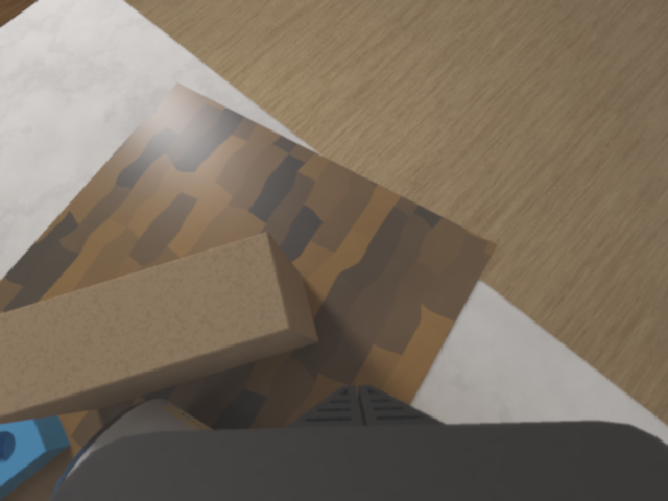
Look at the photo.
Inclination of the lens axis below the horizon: 71 degrees
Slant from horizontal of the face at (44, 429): 89 degrees
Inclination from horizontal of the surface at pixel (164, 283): 0 degrees
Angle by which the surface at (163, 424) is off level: 67 degrees
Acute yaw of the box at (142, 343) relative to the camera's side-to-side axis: 16 degrees
